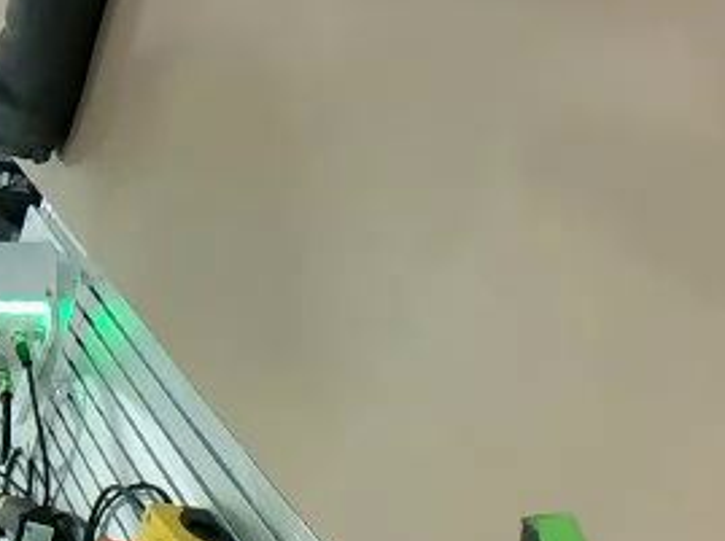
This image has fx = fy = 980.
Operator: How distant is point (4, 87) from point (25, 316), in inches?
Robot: roughly 16.8 inches
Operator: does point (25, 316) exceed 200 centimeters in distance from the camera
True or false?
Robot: false
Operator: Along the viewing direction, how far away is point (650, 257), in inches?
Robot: roughly 11.3 inches
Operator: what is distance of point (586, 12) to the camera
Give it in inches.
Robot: roughly 12.6 inches
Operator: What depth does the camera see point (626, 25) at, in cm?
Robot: roughly 30.6 centimeters
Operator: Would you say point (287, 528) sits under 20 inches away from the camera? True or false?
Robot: false
